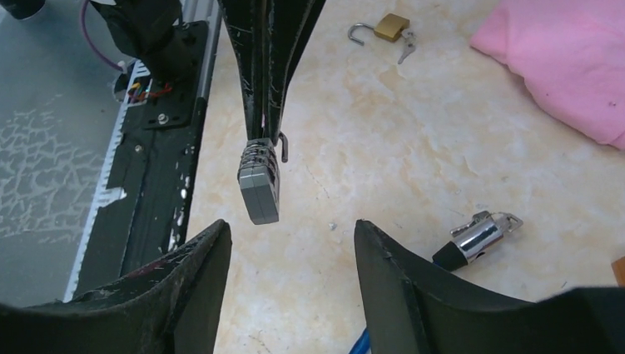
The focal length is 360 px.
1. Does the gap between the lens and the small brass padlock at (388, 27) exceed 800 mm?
no
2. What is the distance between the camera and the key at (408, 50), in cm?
Depth: 45.9 cm.
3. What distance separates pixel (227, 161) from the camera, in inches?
Estimated at 17.1 in.
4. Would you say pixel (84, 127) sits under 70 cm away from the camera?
yes
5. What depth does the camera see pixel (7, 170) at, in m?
Looks like 0.494 m.
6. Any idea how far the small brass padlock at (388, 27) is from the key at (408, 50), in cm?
Looks like 4.1 cm.
